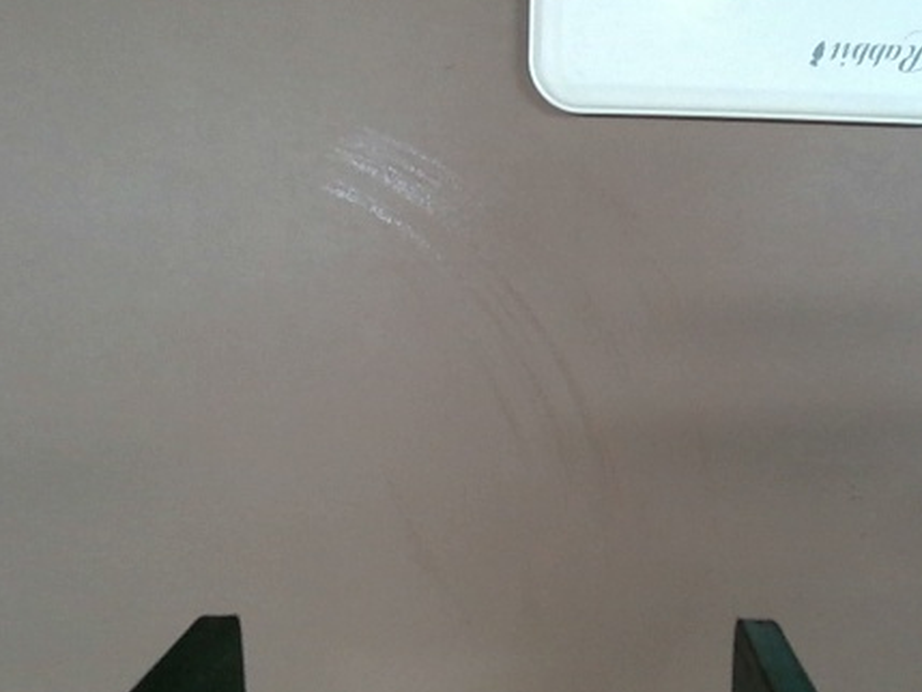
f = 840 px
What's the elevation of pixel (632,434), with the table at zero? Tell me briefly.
It's 0.0 in up.
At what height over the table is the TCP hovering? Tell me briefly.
The drop is 16.6 in.
